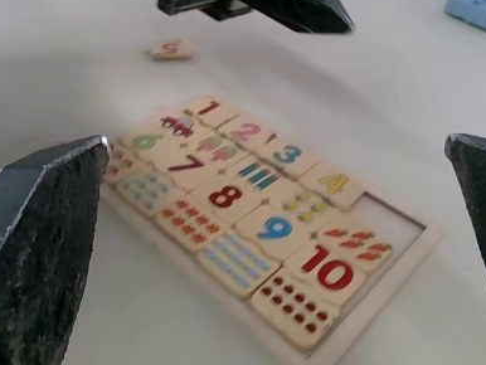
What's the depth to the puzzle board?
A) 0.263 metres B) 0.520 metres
A
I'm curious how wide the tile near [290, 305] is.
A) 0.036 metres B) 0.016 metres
A
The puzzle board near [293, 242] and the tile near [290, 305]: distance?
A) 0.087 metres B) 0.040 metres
B
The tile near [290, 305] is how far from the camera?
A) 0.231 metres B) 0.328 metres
A
